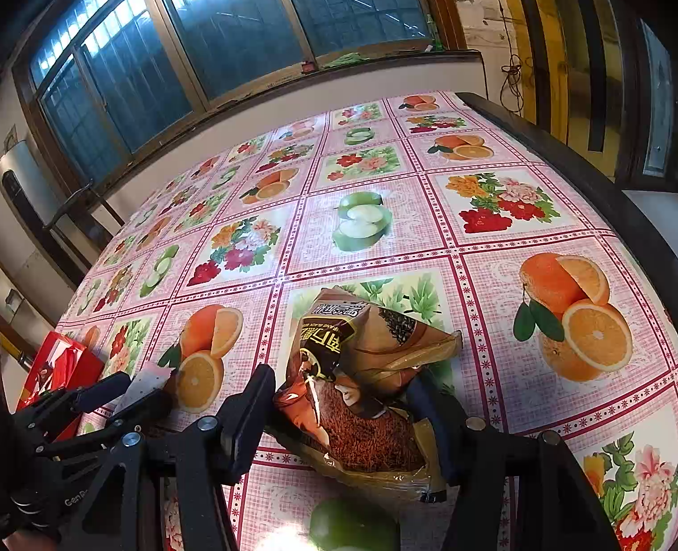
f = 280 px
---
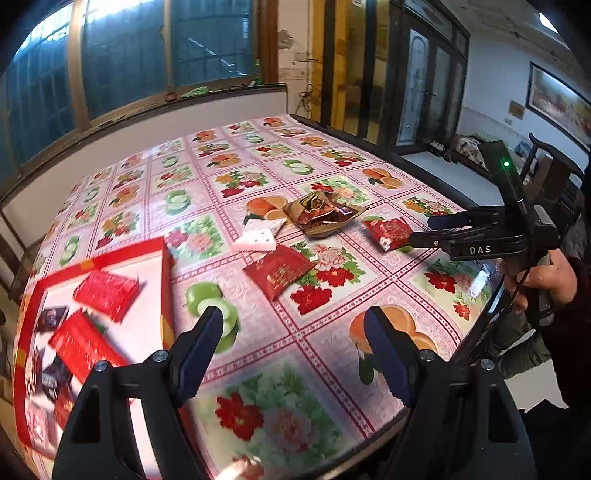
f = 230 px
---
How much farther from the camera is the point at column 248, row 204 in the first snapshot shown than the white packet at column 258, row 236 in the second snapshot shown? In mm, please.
57 millimeters
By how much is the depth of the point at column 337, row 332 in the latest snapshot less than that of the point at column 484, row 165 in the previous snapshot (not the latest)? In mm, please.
48 millimeters
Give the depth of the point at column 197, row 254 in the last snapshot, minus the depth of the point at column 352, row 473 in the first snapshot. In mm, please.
191 millimeters
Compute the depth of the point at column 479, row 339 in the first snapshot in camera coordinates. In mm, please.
Around 122 millimeters
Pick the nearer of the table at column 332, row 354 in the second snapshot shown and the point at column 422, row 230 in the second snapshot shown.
The table at column 332, row 354 in the second snapshot shown
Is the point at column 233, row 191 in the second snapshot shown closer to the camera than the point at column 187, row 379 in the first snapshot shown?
No
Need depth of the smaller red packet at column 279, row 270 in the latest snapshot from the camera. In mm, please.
Around 226 millimeters
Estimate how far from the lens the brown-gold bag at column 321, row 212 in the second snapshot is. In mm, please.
Around 267 millimeters
